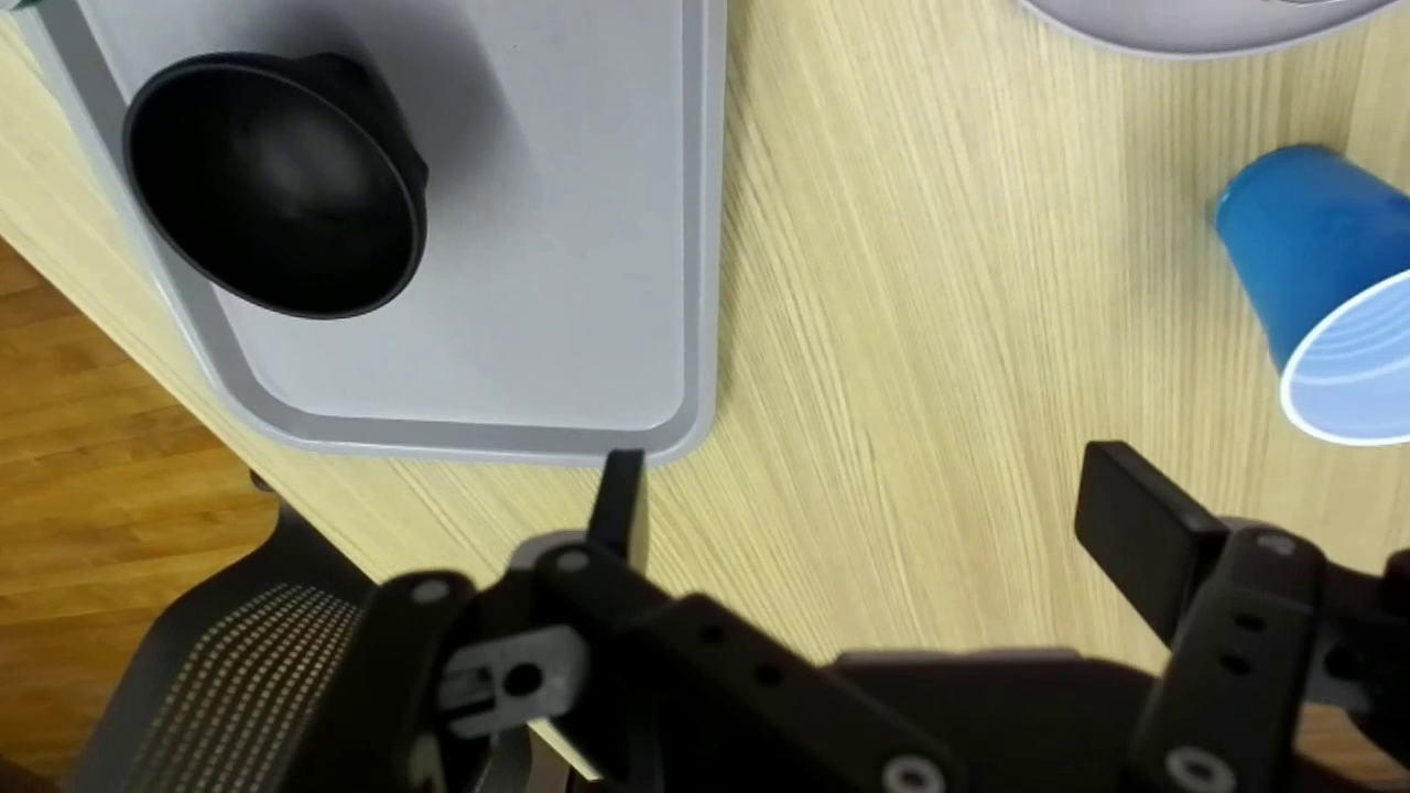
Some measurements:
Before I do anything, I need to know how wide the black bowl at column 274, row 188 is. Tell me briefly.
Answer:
That'd be about 123 millimeters.
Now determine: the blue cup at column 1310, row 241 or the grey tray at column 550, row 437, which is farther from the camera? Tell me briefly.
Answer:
The grey tray.
